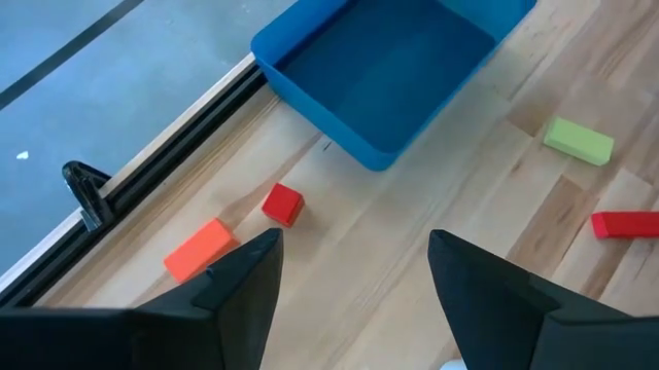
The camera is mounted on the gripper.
For a person standing where the camera is and facing the same way, which hand, right or left, is nearer to the orange-red block at <621, 225>? Answer in JSON. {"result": "right"}
When the orange-red block at <621, 225> is spotted before the orange block at <213, 242> during a straight side-to-side glance across the photo, toward which side, right or left, is the glance moving? Answer in JSON. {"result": "left"}
Would moving the yellow-green block at <573, 139> rightward in the camera view bring it horizontally closer to the orange block at <213, 242>? Answer in JSON. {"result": "no"}
If horizontal pixel positions are counted from the image's left edge, is the yellow-green block at <573, 139>'s value larger or smaller than the gripper's? Answer in JSON. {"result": "larger"}
Going from the top of the image toward the bottom, which do you get to later: the orange block at <213, 242> or the yellow-green block at <573, 139>? Answer in JSON. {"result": "the orange block"}
